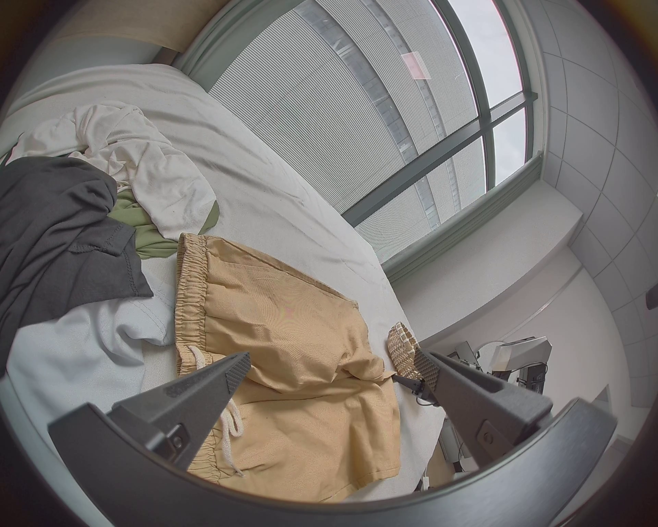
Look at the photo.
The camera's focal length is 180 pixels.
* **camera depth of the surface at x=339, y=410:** 24.7cm.
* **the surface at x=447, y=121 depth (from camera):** 102.0cm.
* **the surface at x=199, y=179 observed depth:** 24.1cm.
